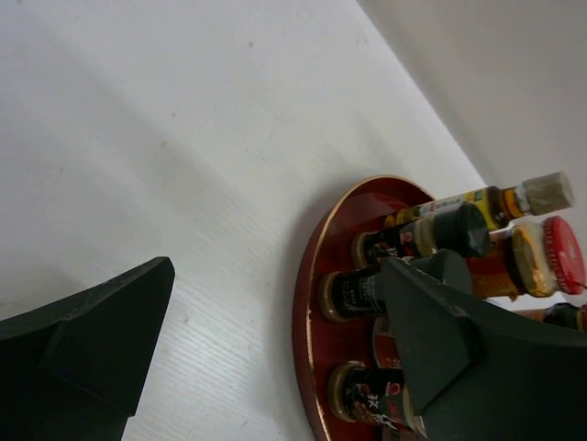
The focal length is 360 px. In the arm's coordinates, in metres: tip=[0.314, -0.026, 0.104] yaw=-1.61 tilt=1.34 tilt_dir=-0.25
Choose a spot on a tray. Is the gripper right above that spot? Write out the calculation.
Tray: at (308, 312)
Going straight down, the gripper lands at: (178, 295)
Gap right in the image ≈ 0.084 m
Gap up in the image ≈ -0.005 m
Image right, in the arm's axes = (cos(yaw), sin(yaw)) = (cos(-1.61), sin(-1.61)) = (-0.039, -0.999)
Image up, in the arm's axes = (-sin(yaw), cos(yaw)) = (0.999, -0.039)
Move = gap right × image right + gap up × image up = 0.084 × (-0.039, -0.999) + (-0.005) × (0.999, -0.039) = (-0.008, -0.084) m
Goal = tip + move = (0.314, -0.026) + (-0.008, -0.084) = (0.306, -0.110) m
Length of the move = √((-0.008)² + (-0.084)²) = 0.084 m
Lined up (within 0.02 m)? 0.084 ≥ 0.02, so no
